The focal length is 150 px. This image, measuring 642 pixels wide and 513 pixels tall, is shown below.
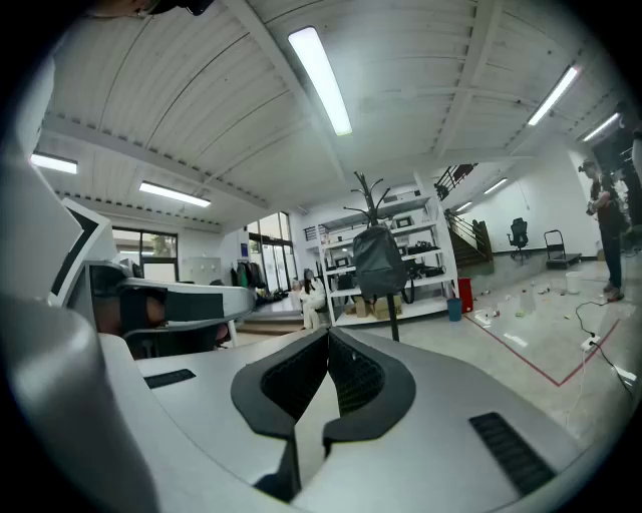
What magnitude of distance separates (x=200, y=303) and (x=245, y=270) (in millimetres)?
4772

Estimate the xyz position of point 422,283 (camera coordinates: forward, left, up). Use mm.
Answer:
(1902, -1344, -377)

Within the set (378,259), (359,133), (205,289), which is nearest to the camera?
(205,289)

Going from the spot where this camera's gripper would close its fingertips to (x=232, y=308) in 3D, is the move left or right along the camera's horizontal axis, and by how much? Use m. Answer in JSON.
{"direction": "left", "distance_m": 0.066}

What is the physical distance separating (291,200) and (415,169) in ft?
8.642

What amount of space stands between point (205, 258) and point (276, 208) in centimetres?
210.1

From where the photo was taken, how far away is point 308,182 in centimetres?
292.2

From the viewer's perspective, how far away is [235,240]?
447.8cm

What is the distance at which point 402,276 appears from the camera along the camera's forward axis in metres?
0.824

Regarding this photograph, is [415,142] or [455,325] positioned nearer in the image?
[455,325]

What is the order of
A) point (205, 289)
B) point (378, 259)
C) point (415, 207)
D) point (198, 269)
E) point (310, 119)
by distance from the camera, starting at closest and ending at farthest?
point (205, 289)
point (378, 259)
point (310, 119)
point (415, 207)
point (198, 269)

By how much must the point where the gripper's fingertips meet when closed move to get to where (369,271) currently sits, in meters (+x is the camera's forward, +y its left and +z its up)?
(0.807, -0.272, -0.039)

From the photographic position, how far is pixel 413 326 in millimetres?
1836

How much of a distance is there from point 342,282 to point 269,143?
2394 millimetres

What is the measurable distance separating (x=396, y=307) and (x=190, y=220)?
4.878 meters

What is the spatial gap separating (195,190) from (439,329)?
436.5 cm

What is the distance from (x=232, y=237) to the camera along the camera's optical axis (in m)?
4.390

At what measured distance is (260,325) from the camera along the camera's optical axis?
9.696ft

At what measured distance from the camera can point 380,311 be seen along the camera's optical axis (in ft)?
6.520

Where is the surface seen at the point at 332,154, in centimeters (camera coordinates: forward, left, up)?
(202.0, -8.6, 152.1)

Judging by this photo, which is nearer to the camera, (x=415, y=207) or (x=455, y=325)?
(x=455, y=325)

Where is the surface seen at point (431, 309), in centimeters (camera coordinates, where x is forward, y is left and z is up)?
(189.3, -153.5, -77.6)

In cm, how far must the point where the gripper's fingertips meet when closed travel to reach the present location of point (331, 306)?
234.2

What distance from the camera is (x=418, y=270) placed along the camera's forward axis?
2211mm

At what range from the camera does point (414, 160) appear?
2.386 meters

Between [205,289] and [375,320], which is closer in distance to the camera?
[205,289]

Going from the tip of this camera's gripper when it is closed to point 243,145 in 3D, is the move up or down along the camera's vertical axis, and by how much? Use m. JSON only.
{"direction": "up", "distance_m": 1.561}
